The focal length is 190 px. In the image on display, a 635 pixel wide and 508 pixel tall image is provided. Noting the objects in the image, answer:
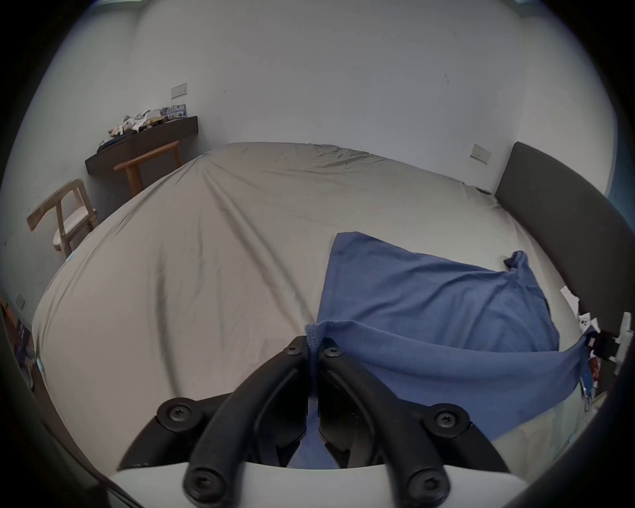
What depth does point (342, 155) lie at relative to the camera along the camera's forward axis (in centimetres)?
90.0

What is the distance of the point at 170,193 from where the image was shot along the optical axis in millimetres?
496

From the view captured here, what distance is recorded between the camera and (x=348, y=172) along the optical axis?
70.4 centimetres

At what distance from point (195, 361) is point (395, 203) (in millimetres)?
614

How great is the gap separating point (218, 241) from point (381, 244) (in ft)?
1.089

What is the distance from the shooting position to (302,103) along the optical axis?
34.87 inches

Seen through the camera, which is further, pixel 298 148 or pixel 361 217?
pixel 298 148

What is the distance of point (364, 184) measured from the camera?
629 millimetres

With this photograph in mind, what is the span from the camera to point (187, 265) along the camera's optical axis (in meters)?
0.291

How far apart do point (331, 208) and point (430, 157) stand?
986 millimetres

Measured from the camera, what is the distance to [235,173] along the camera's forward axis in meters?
0.626

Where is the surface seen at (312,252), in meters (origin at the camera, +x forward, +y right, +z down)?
(0.346, -0.010, -0.005)

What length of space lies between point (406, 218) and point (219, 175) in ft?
2.172

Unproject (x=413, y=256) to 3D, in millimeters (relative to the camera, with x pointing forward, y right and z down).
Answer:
(355, 196, 3)

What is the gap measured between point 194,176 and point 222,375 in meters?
0.738

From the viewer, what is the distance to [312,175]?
63.4cm

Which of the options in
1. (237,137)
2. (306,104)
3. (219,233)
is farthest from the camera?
(237,137)

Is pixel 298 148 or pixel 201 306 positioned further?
pixel 298 148

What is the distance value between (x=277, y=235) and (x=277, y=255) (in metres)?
0.059

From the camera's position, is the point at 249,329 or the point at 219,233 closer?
the point at 249,329

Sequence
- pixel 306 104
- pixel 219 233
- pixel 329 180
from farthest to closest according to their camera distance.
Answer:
pixel 306 104 > pixel 329 180 > pixel 219 233

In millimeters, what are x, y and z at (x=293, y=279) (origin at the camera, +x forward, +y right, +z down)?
(295, -39, 39)

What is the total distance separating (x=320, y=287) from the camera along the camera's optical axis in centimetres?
28.9
